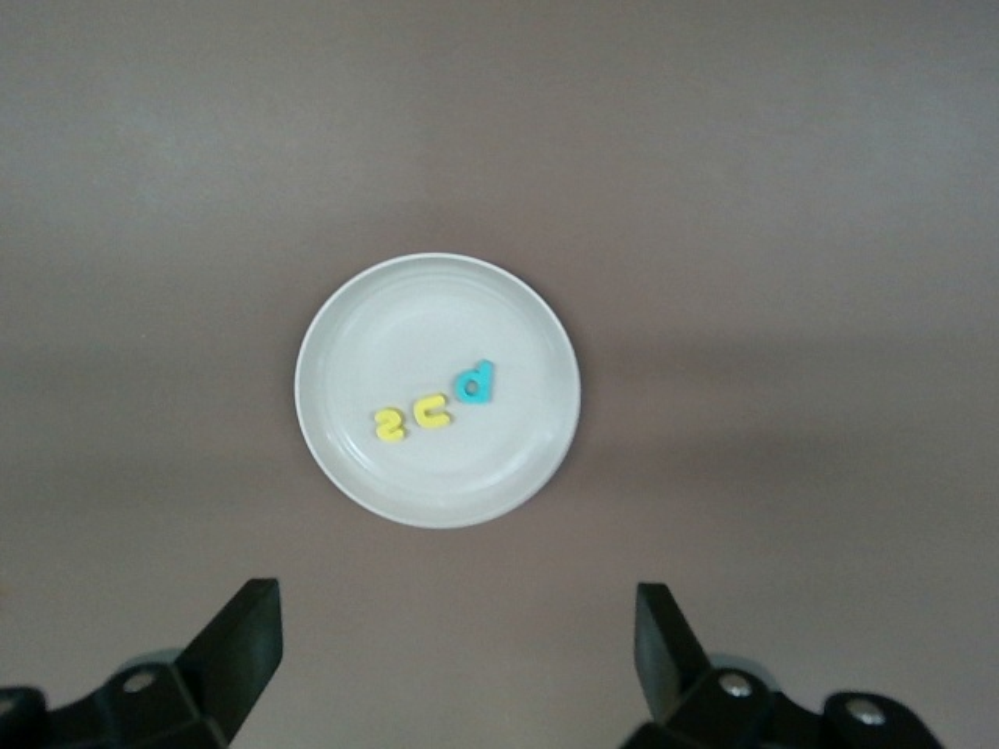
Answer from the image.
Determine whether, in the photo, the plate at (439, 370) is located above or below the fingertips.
Above

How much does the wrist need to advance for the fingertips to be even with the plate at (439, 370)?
28.0 centimetres

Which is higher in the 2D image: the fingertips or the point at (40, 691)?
The fingertips

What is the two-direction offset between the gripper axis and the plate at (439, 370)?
Left: 3.3 centimetres, then up: 3.2 centimetres

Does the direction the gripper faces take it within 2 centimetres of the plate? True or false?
False

